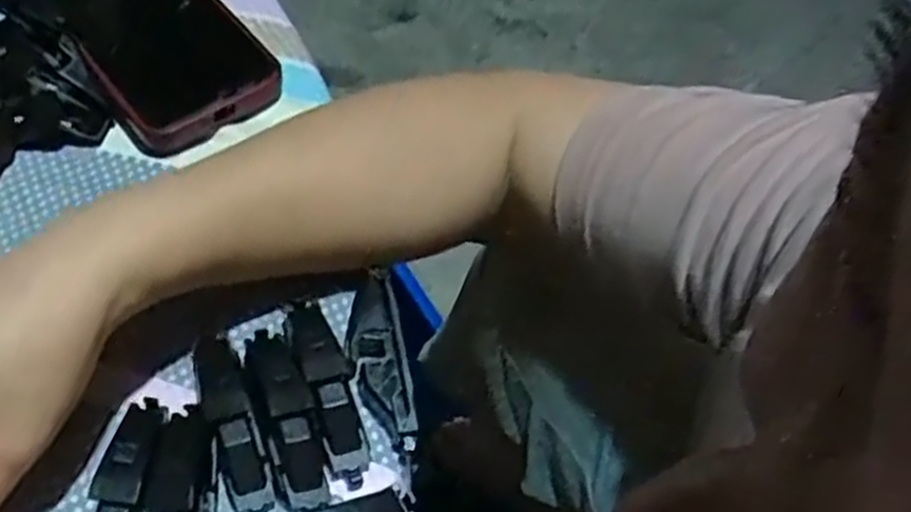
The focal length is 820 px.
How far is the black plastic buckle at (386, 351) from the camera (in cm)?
32.8
